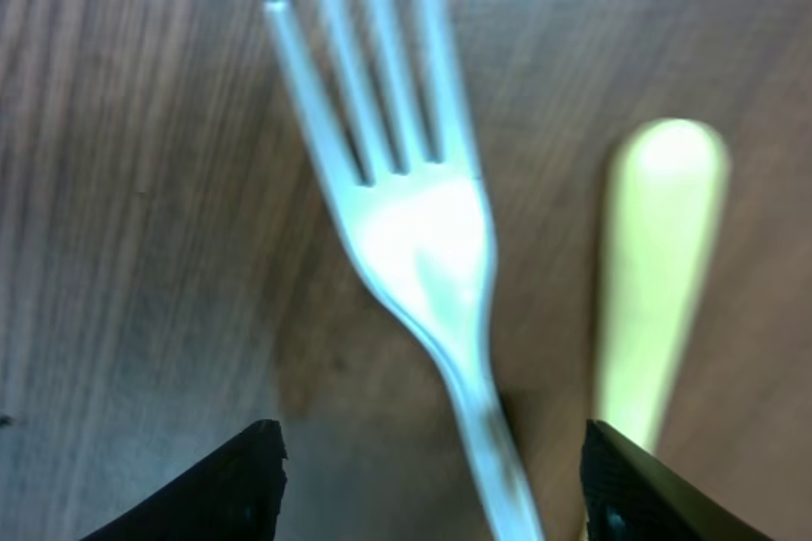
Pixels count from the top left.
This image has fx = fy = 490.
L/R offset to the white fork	Left by 3 mm.
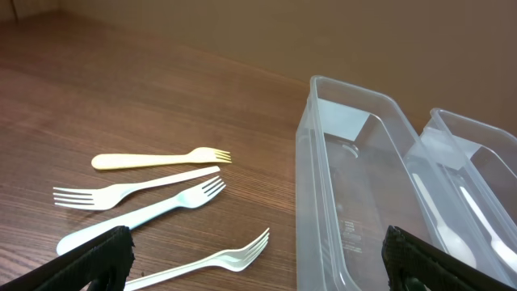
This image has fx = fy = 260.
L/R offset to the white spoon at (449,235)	Right by 189 mm.
